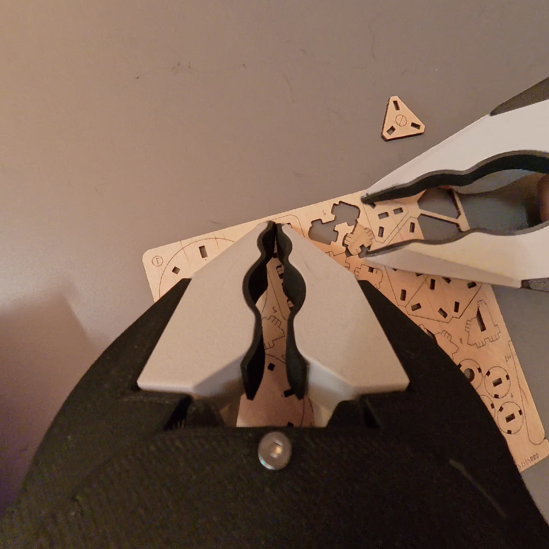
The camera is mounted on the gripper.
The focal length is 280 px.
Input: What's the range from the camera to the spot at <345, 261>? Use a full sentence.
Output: The camera is separated from the spot at <345, 261> by 15.8 centimetres.
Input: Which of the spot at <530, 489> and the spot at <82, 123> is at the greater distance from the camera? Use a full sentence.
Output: Ranking the spot at <530, 489> and the spot at <82, 123> by depth, the farther comes out as the spot at <530, 489>.
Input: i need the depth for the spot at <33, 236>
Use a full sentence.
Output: The distance from the camera to the spot at <33, 236> is 13.7 centimetres.
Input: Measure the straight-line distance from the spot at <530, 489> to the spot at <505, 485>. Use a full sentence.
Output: Going straight from the spot at <530, 489> to the spot at <505, 485> covers 18.4 centimetres.
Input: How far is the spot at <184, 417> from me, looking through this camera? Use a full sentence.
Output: The distance between the lens and the spot at <184, 417> is 6.3 centimetres.
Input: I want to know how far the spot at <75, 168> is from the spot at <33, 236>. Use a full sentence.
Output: The Euclidean distance from the spot at <75, 168> to the spot at <33, 236> measures 3.8 centimetres.
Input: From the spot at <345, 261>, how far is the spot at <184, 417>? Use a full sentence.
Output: As the crow flies, the spot at <345, 261> to the spot at <184, 417> is 11.9 centimetres.
